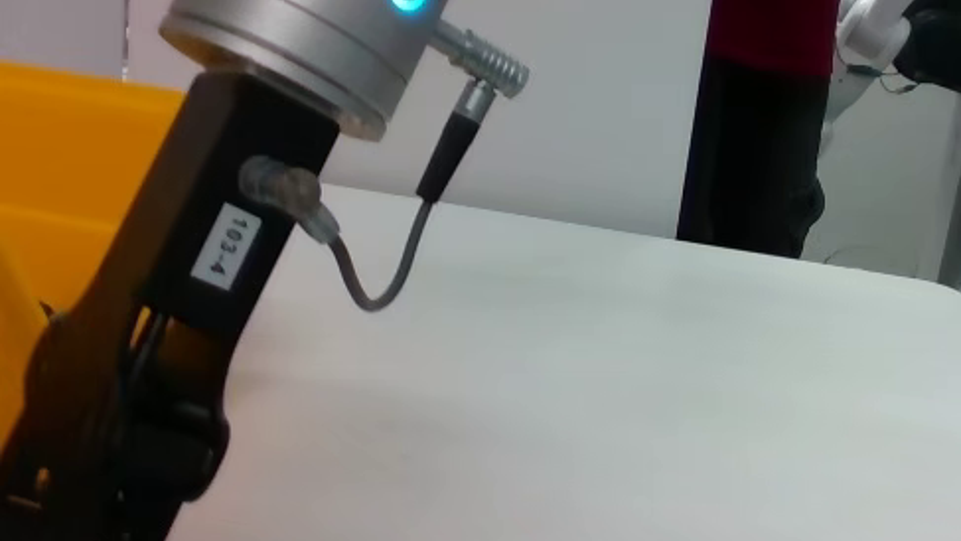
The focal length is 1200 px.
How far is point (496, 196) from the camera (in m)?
0.858
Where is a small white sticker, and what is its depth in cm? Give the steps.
Pixel: (233, 247)
Endpoints: (209, 282), (244, 211)
Apparent size = √((244 - 209)² + (282 - 211)²) = 79 px
True size ≈ 1.7 cm
Distance from the camera = focal length · true size / apparent size = 1200 · 1.7 / 79 = 25.8 cm
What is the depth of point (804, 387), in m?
0.602
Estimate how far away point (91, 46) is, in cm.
83.0
